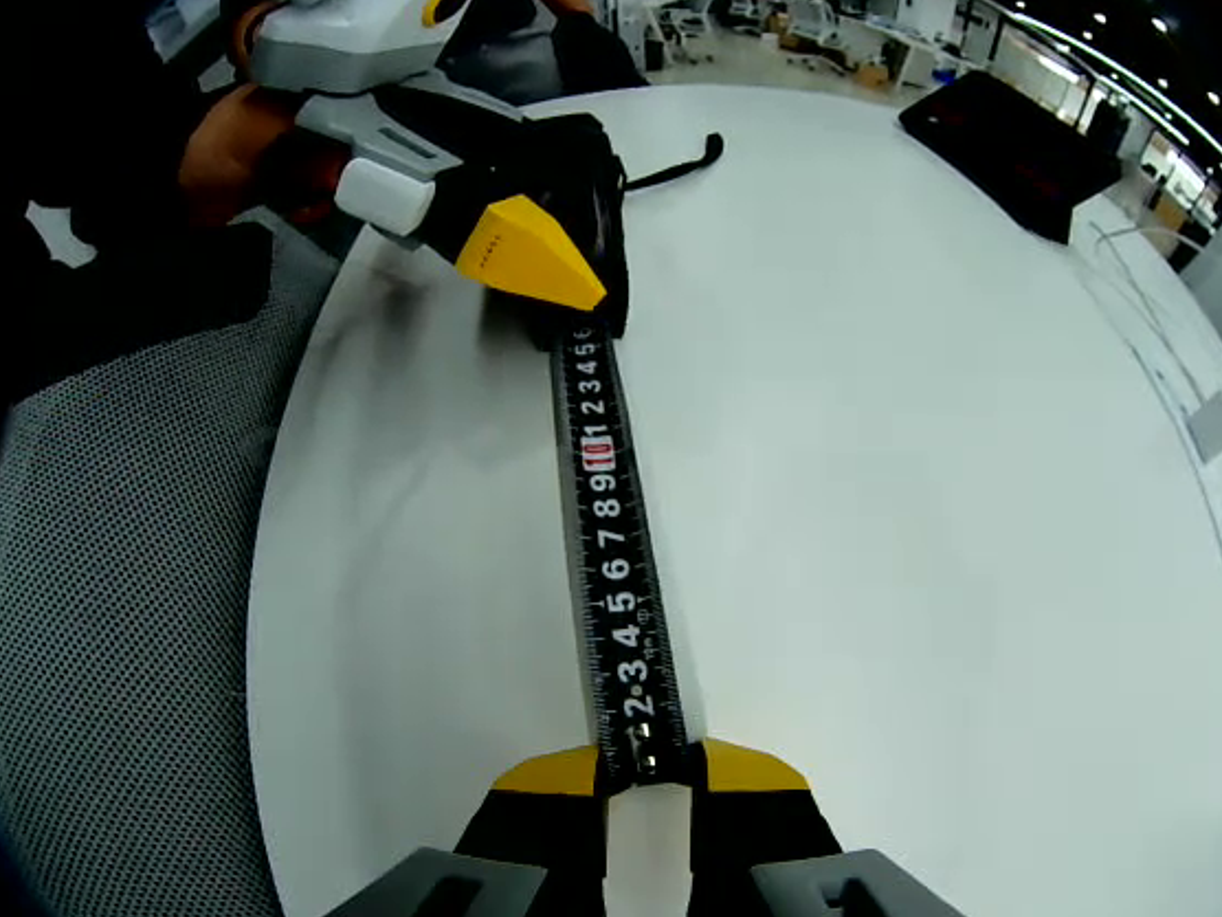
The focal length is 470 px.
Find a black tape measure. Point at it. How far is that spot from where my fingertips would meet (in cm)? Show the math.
Where the fingertips would meet: pixel (666, 723), depth ≈ 12.5 cm
Black tape measure: pixel (625, 641), depth ≈ 11.9 cm
Forward = object depth − fingertip depth = 11.9 − 12.5 = -0.6 cm
Right of the fingertips ≈ -1.1 cm
Down from the fingertips ≈ -2.8 cm
Straight-line distance = √(forward² + right² + down²) = √((-0.6)² + (-1.1)² + (-2.8)²) = 3.1 cm
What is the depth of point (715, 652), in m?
0.138
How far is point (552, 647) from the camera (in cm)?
14.2
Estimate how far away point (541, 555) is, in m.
0.155
